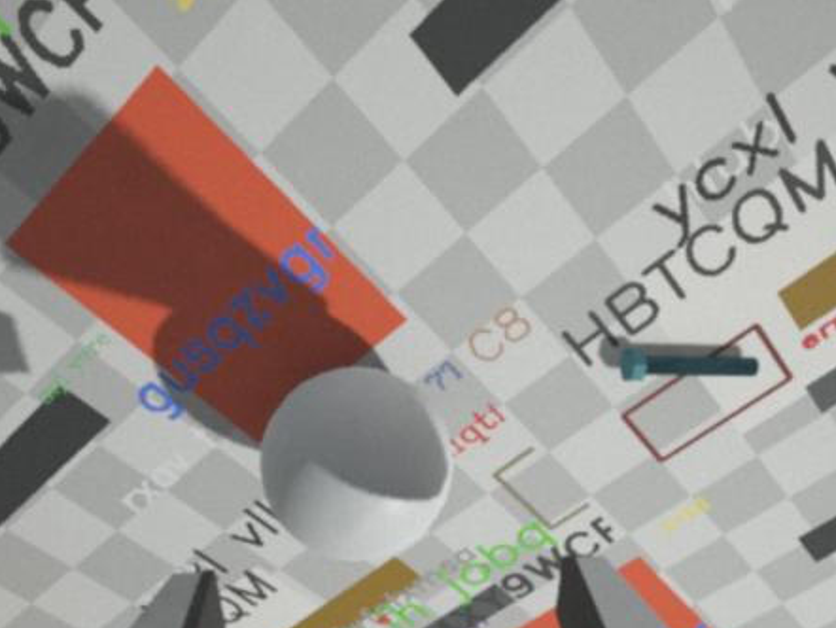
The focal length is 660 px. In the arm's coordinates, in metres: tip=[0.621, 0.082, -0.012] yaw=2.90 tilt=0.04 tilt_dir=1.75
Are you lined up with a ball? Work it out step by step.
Ball: at (356, 464)
Where the gripper would land: (387, 534)
Gap right in the image ≈ -0.006 m
Gap up in the image ≈ 0.015 m
Image right, in the arm's axes = (cos(yaw), sin(yaw)) = (cos(2.90), sin(2.90)) = (-0.971, 0.239)
Image up, in the arm's axes = (-sin(yaw), cos(yaw)) = (-0.239, -0.971)
Move = gap right · image right + gap up · image up = -0.006 · (-0.971, 0.239) + 0.015 · (-0.239, -0.971) = (0.002, -0.016) m
Goal = tip + move = (0.621, 0.082) + (0.002, -0.016) = (0.623, 0.066) m
Length of the move = √(0.002² + (-0.016)²) = 0.016 m
Lined up (within 0.02 m)? 0.016 < 0.02, so yes
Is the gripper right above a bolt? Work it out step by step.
Bolt: at (683, 366)
Where the gripper would land: (387, 534)
Gap right in the image ≈ 0.072 m
Gap up in the image ≈ 0.016 m
Image right, in the arm's axes = (cos(yaw), sin(yaw)) = (cos(2.90), sin(2.90)) = (-0.971, 0.239)
Image up, in the arm's axes = (-sin(yaw), cos(yaw)) = (-0.239, -0.971)
Move = gap right · image right + gap up · image up = 0.072 · (-0.971, 0.239) + 0.016 · (-0.239, -0.971) = (-0.074, 0.002) m
Goal = tip + move = (0.621, 0.082) + (-0.074, 0.002) = (0.547, 0.084) m
Length of the move = √((-0.074)² + 0.002²) = 0.074 m
Lined up (within 0.02 m)? 0.074 ≥ 0.02, so no
